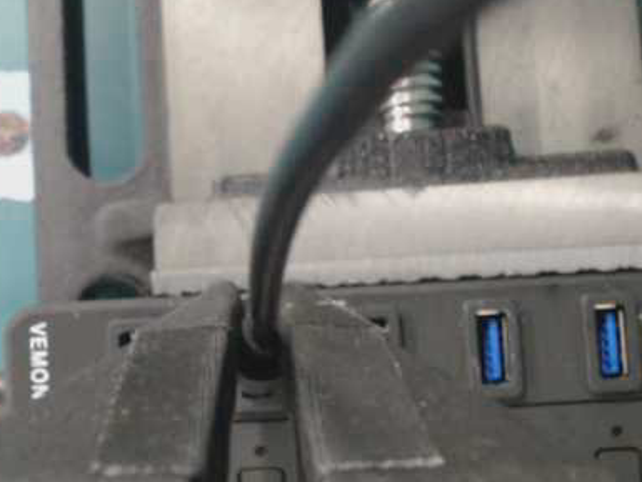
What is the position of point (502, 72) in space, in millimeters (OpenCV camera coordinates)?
(37, -34, 226)

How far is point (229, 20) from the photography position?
225mm

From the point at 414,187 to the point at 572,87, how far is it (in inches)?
1.99

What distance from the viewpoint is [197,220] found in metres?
0.192

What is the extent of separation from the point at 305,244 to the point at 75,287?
0.065 metres

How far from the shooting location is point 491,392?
0.188 metres

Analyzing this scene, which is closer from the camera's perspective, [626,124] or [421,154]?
[421,154]

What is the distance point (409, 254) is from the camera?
0.193 metres

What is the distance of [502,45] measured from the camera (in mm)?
227

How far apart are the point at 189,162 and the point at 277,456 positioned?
0.066 m

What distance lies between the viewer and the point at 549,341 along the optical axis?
0.191 metres

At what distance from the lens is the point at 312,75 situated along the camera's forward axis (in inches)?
8.81

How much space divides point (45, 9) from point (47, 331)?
0.301 feet

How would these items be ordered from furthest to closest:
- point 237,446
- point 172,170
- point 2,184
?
point 2,184
point 172,170
point 237,446

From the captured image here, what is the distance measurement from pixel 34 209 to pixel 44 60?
3.3 cm

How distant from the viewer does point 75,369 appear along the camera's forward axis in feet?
0.611

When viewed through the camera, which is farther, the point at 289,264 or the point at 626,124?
the point at 626,124

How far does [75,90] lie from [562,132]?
10.8 cm

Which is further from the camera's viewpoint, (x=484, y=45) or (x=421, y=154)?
(x=484, y=45)

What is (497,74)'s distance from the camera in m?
0.226

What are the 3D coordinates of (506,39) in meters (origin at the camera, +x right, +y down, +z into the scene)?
(0.038, -0.041, 0.227)

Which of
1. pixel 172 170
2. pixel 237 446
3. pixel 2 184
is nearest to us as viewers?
pixel 237 446

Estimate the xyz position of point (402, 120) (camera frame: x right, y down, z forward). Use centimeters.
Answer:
(1.5, -2.3, 20.8)
